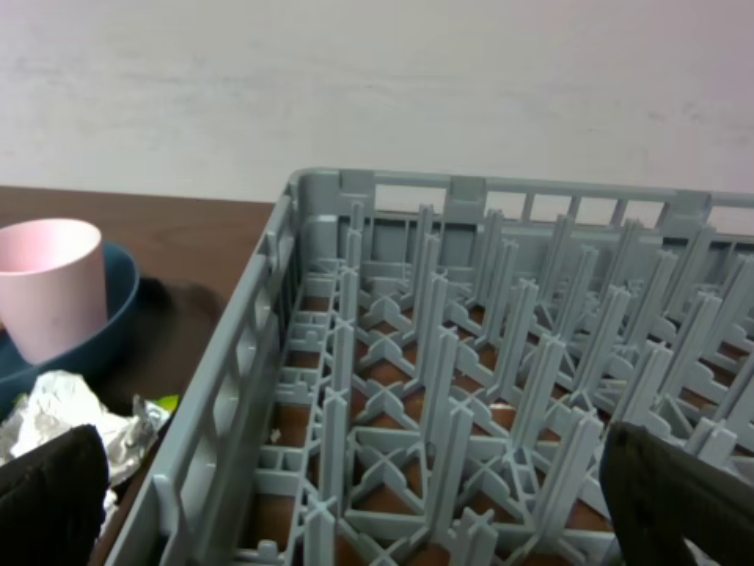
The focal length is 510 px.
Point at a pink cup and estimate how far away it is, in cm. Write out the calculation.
Position in the image: (24, 260)
Endpoints: (22, 223), (84, 340)
Size in the image = sqrt((84 - 22)^2 + (340 - 223)^2) = 132 px
Physical size: about 9.1 cm
Depth = focal length * physical size / size in the image = 510 * 9.1 / 132 = 35.2 cm
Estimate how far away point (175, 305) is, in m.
0.421
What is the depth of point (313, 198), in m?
0.421
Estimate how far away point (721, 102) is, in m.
0.502
